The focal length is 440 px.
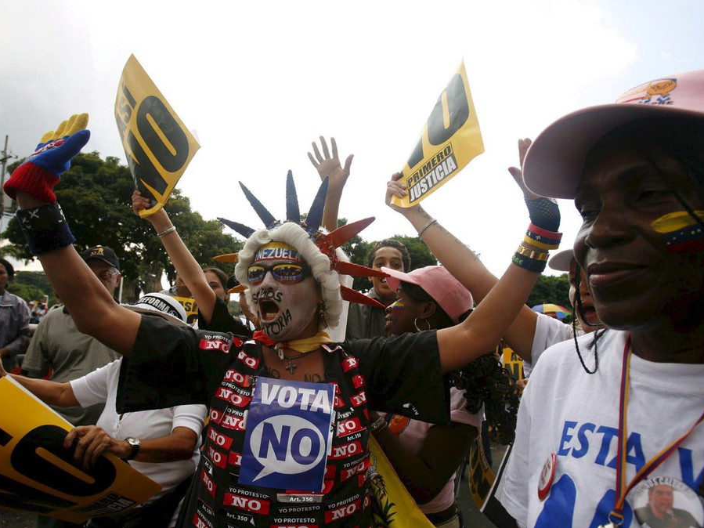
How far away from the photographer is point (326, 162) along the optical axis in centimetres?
301

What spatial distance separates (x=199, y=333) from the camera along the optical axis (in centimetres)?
184

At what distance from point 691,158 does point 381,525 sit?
5.49 ft

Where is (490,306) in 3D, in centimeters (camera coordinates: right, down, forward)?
(55, 17, 183)

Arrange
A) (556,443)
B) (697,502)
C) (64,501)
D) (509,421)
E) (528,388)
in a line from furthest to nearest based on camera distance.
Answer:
(509,421) → (64,501) → (528,388) → (556,443) → (697,502)

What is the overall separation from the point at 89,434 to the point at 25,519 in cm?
319

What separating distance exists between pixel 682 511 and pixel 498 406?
4.88 ft

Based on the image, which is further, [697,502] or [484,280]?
[484,280]

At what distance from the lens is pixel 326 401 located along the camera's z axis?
5.55 ft

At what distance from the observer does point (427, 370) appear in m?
1.82

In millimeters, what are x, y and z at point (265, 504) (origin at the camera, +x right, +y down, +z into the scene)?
(-308, 849, 1538)

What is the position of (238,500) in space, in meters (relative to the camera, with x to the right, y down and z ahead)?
(-0.41, 0.85, 1.55)

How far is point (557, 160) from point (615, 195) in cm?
29

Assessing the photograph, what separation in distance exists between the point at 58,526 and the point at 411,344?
7.94 ft

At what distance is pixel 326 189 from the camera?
2.15m

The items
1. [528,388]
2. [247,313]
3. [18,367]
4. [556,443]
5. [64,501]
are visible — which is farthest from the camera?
[18,367]

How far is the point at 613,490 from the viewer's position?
0.98 meters

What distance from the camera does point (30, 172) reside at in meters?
1.48

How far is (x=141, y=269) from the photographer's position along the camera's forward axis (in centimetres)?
2518

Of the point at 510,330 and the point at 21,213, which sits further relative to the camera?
the point at 510,330

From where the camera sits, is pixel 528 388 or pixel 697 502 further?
pixel 528 388

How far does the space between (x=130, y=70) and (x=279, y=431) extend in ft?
7.33

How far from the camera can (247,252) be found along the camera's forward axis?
2.02 m
